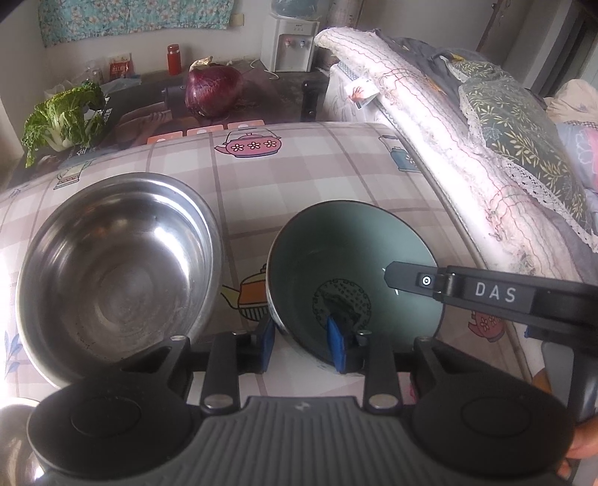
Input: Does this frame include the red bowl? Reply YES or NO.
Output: NO
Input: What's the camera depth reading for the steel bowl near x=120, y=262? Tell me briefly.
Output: 191 mm.
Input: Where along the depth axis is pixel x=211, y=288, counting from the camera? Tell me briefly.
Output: 150 mm.
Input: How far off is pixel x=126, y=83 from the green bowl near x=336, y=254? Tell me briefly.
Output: About 1586 mm apart.
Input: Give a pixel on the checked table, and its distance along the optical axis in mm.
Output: x=299, y=168, 279 mm
